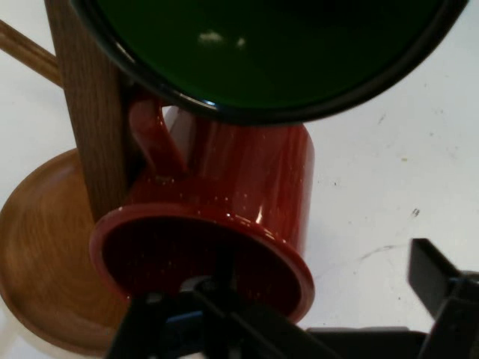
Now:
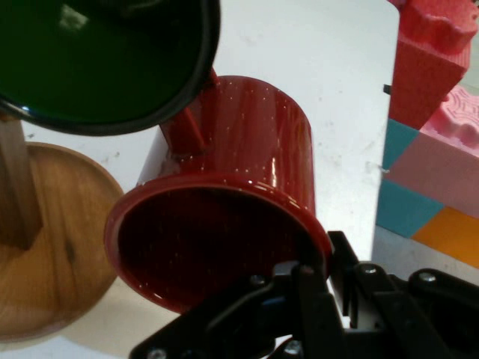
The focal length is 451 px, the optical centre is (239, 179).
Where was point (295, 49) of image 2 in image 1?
hidden
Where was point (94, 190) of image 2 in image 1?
hidden
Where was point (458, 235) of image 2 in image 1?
out of view
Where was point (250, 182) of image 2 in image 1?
moved
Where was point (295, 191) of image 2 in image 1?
moved
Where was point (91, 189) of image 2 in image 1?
hidden
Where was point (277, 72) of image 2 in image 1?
hidden
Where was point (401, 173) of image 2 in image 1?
out of view
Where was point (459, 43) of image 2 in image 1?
out of view
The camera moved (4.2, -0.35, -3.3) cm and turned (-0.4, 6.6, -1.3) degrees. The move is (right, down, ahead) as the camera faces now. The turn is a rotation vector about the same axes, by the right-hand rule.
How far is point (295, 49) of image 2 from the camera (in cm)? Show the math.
Same point in image 1: hidden, so can't triangulate
Depth by eye ≈ 52.2 cm
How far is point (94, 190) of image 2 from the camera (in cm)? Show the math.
Same point in image 1: hidden, so can't triangulate
Depth by eye ≈ 34.6 cm
